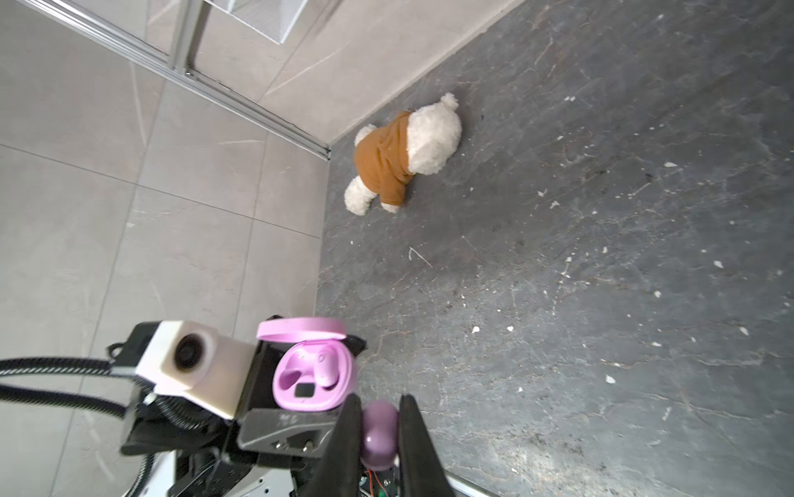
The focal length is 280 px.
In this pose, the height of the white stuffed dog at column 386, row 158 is 10.9cm.
